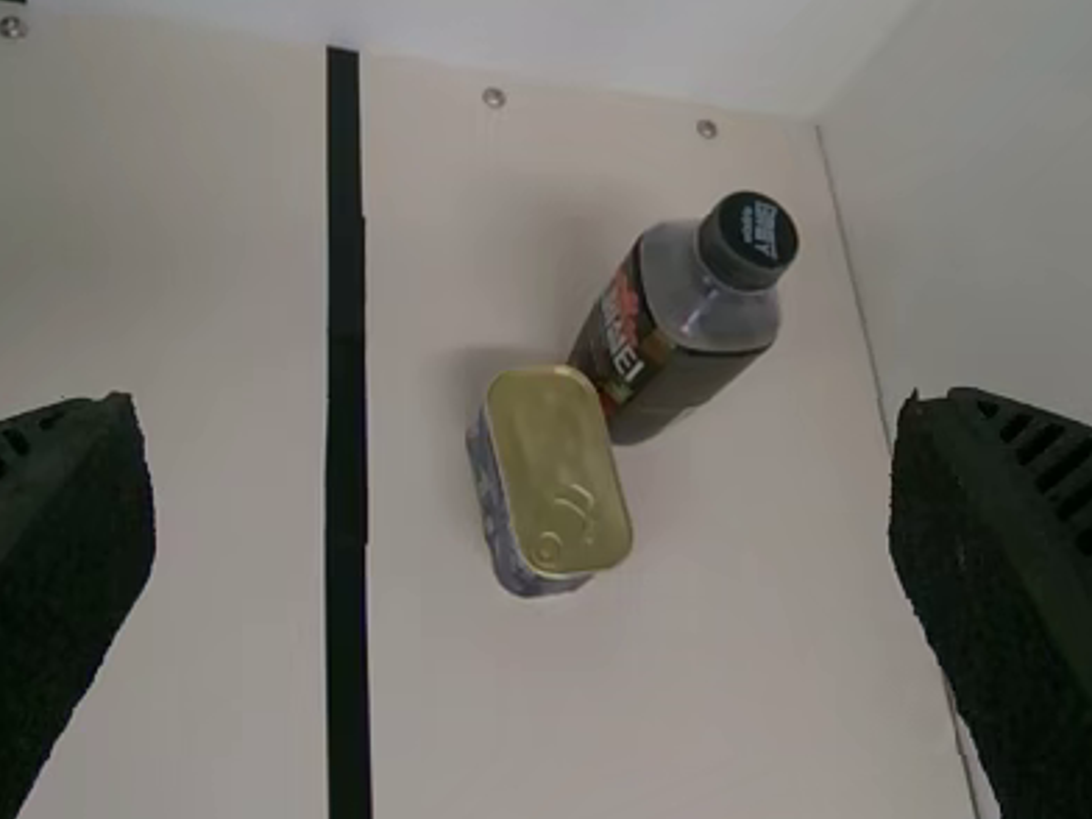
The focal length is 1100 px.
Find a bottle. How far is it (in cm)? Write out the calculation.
Location: (683, 318)
Edges: (640, 235), (733, 377)
Size in pixels = sqrt((733 - 640)^2 + (377 - 235)^2) = 170 px
Actual size ≈ 7.6 cm
Distance = focal length * actual size / size in pixels = 1100 * 7.6 / 170 = 49.2 cm
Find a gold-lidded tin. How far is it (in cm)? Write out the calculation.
Location: (539, 444)
Edges: (518, 369), (572, 588)
Size in pixels = sqrt((572 - 518)^2 + (588 - 369)^2) = 226 px
Actual size ≈ 10.5 cm
Distance = focal length * actual size / size in pixels = 1100 * 10.5 / 226 = 51.1 cm
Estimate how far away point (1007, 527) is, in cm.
8.9
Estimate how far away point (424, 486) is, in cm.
52.6
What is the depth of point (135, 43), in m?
0.581
